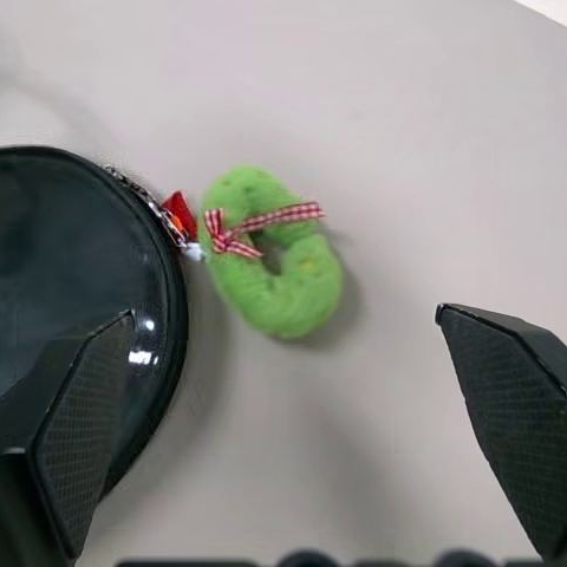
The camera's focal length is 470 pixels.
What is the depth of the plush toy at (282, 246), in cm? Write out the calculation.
Real size ≈ 5.0 cm
Edge pixels: (210, 271), (321, 234)
Size in the image = √((321 − 210)² + (271 − 234)²) = 117 px
Depth = focal length × real size / size in the image = 470 × 5.0 / 117 = 20.1 cm
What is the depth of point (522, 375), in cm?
7.3
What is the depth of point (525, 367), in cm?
7.3
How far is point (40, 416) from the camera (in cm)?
6.3
